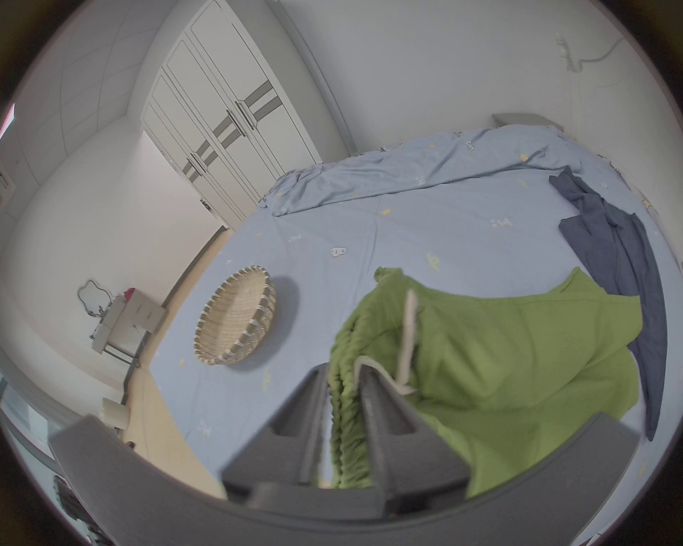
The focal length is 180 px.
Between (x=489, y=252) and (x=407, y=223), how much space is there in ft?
0.695

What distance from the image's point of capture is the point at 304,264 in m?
0.529

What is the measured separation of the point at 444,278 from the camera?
0.320 meters

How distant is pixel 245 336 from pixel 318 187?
0.667 metres

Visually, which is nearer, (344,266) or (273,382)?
(273,382)

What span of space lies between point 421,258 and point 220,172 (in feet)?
6.096

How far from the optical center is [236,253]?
0.836 meters

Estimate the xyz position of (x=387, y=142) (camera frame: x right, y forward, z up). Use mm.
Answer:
(386, 1303, 1079)

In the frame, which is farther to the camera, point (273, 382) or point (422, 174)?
point (422, 174)

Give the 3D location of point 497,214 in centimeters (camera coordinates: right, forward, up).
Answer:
(36.9, 34.3, 14.0)

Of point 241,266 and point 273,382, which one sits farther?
point 241,266

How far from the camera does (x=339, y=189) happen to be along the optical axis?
0.686m

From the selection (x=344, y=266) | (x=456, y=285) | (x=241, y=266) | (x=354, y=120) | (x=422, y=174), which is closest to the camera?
(x=456, y=285)

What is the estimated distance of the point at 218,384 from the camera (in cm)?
38.1

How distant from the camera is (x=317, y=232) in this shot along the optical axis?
1.994ft

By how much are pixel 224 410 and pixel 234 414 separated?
4.0cm

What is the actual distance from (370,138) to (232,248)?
4.458 feet

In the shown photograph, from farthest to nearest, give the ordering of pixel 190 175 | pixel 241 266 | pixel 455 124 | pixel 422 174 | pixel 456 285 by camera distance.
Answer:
pixel 190 175 > pixel 455 124 > pixel 241 266 > pixel 422 174 > pixel 456 285

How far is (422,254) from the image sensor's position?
1.230 ft

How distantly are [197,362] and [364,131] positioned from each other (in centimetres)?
179.2

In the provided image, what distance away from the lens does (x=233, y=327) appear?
0.487 metres

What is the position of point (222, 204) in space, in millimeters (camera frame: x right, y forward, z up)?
(-1307, 1754, 759)

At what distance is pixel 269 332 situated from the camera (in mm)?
421
